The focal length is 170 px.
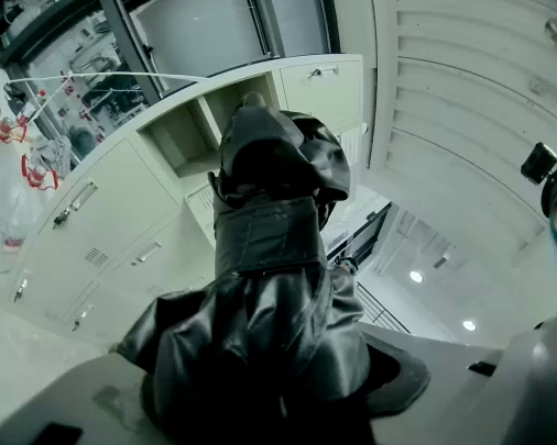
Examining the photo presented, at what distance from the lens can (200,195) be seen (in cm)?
51.9

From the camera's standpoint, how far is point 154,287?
0.575 metres

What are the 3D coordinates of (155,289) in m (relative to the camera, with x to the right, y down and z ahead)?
(-0.530, 0.273, 0.583)

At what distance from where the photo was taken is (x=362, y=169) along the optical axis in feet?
5.925

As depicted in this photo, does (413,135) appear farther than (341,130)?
Yes

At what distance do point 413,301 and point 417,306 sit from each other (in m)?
0.171

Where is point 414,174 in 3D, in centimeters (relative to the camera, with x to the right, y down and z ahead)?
(143.1, -55.7, 145.8)

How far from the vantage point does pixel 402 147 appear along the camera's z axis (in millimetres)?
1463

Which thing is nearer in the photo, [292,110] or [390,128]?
[292,110]

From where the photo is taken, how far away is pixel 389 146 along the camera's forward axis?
5.171 ft

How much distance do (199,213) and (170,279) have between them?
36.8 cm

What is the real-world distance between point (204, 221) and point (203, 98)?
0.371 m

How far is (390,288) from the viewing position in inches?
149.94

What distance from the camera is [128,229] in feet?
1.390

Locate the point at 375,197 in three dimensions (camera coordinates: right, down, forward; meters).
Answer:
(1.683, -0.474, 2.646)

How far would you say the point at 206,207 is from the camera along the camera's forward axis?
0.498 meters

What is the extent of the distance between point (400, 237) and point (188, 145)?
428.8cm

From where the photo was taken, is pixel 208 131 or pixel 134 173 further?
pixel 208 131

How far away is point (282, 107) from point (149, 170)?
0.459 m

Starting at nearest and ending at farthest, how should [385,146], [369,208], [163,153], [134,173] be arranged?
[134,173]
[163,153]
[385,146]
[369,208]

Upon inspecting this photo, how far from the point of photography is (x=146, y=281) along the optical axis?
542 mm

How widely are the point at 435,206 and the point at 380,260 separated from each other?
353.6cm

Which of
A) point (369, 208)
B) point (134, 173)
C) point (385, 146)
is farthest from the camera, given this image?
point (369, 208)
